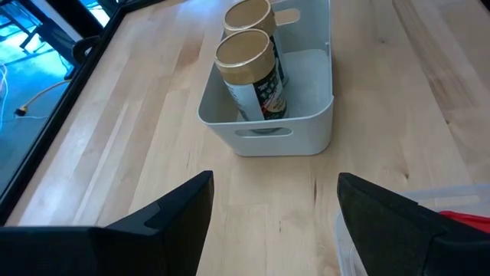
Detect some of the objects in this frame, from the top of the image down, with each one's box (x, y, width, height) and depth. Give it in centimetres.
- can with gold lid: [224, 0, 65, 85]; 27.4 cm
- gray plastic bin: [198, 0, 136, 156]; 23.6 cm
- can with gold lid: [215, 29, 71, 92]; 23.1 cm
- clear plastic container: [335, 184, 155, 92]; 21.3 cm

